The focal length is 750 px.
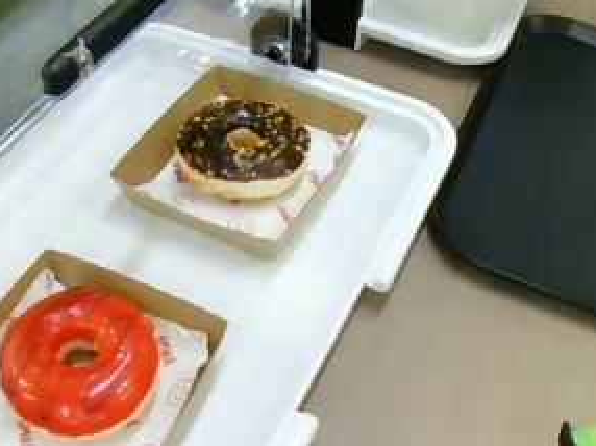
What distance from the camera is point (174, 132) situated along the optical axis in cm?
54.5

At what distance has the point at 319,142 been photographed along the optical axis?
0.560 metres

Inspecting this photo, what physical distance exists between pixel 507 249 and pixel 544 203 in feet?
0.197

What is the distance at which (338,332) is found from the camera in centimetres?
44.9

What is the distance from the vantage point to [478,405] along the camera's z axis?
432 mm

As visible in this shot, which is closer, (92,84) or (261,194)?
(261,194)

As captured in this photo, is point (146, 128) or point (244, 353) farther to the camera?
point (146, 128)

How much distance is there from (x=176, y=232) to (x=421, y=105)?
214mm

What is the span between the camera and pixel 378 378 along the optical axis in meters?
0.444

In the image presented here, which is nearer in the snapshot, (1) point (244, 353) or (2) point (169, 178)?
(1) point (244, 353)

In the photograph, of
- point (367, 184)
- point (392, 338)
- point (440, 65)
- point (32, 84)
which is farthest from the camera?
point (440, 65)

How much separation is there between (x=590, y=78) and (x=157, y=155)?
398 millimetres

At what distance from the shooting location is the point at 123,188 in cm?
50.0

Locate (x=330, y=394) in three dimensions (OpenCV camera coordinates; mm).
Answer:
(19, 102, 436)

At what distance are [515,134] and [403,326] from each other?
21.7 cm

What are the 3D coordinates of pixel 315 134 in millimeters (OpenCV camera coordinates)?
(13, -67, 567)

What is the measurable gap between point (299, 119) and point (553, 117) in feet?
0.718

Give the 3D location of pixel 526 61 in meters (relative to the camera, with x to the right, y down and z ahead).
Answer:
(0.210, -0.150, 0.663)

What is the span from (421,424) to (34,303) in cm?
23.9

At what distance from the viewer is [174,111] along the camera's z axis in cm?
54.6

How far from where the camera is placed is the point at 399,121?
0.573m

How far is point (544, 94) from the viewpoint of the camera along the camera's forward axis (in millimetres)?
629

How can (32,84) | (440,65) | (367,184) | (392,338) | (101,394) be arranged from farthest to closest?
1. (440,65)
2. (367,184)
3. (392,338)
4. (101,394)
5. (32,84)
